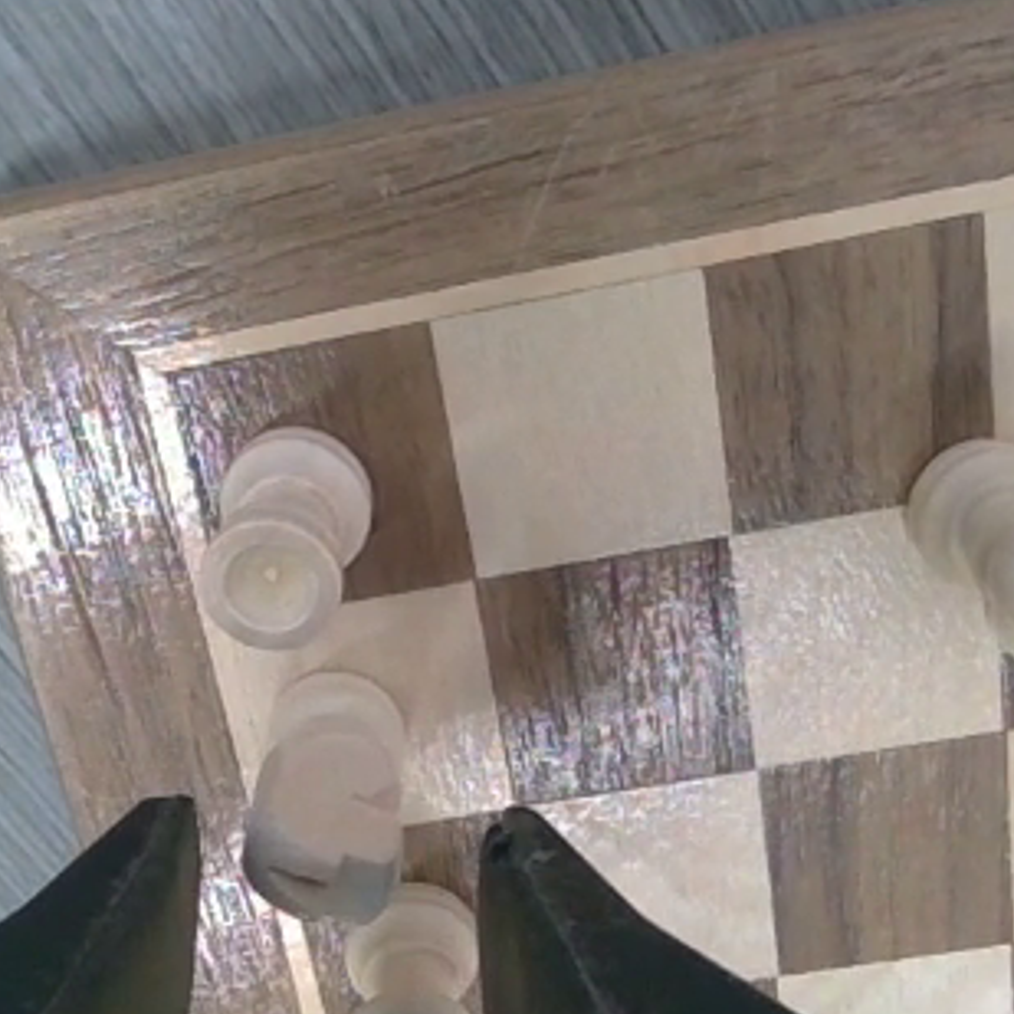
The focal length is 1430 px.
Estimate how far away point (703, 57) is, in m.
0.147
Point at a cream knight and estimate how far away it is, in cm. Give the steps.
Position in the image: (323, 802)
Endpoints: (251, 797), (401, 797)
Apparent span = 401 - 251 = 150 px
Physical span ≈ 1.6 cm
Distance = focal length × physical span / apparent span = 1430 × 1.6 / 150 = 15.3 cm
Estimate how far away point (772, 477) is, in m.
0.161
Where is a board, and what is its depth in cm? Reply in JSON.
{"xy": [628, 146], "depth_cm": 14.9}
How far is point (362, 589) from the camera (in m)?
0.169
